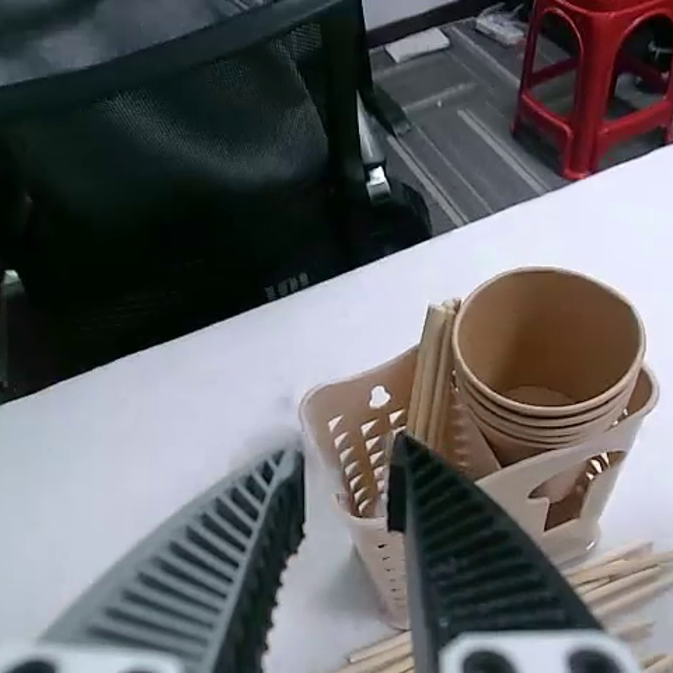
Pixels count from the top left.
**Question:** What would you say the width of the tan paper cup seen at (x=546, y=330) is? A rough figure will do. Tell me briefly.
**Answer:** Probably around 7 centimeters.

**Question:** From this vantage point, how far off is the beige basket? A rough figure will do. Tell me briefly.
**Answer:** 32 centimeters, roughly.

